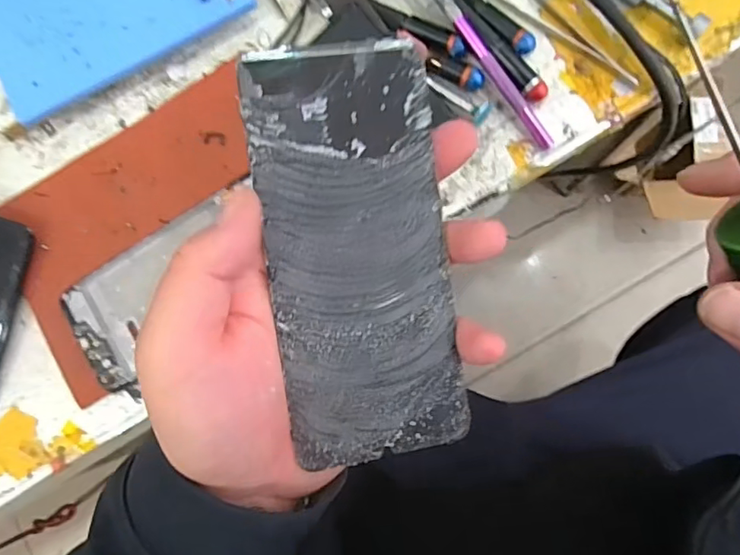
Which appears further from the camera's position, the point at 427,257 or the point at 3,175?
the point at 3,175

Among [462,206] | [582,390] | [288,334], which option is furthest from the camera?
[582,390]

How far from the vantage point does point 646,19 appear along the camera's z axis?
345 mm

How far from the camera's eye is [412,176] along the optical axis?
220 millimetres

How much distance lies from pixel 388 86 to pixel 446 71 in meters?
0.142

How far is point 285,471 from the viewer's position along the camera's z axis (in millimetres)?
213

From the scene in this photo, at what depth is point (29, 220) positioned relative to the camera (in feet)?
1.170

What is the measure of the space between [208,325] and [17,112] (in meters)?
0.268

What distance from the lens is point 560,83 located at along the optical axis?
1.135ft

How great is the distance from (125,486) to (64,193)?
21.8cm

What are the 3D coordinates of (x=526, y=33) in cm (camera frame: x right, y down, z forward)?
(9.4, -14.7, 33.9)

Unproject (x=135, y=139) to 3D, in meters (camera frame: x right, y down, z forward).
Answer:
(-0.156, -0.092, 0.365)

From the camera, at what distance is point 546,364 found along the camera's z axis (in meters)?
1.031

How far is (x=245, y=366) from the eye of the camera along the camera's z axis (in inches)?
7.48

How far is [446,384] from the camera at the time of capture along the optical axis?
8.96 inches

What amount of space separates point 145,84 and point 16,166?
105 mm

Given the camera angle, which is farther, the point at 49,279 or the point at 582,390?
the point at 582,390

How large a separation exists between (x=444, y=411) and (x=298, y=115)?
130 millimetres

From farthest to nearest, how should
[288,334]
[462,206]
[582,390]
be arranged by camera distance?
[582,390] → [462,206] → [288,334]

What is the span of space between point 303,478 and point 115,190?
239 mm

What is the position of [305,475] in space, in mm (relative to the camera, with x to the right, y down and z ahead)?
(-26, 79, 222)

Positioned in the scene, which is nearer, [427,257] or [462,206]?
[427,257]

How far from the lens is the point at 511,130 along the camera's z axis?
0.345m
